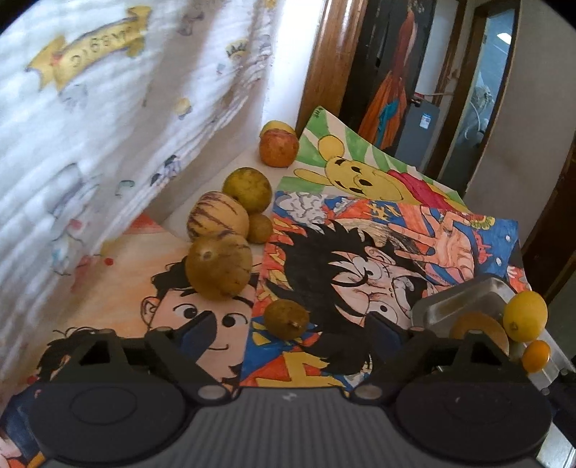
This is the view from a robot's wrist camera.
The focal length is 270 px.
Q1. 2 in of clearance, enough for the small round fruit at (287, 319)?
A1. yes

Q2. How far from the cartoon-print cloth at (346, 257) is the brownish-yellow fruit at (219, 262) (inches)?
A2. approximately 5.3 in

Q3. Ranking the cartoon-print cloth at (346, 257) and the brownish-yellow fruit at (219, 262) by distance from the camera, which comes out farther?
A3. the cartoon-print cloth

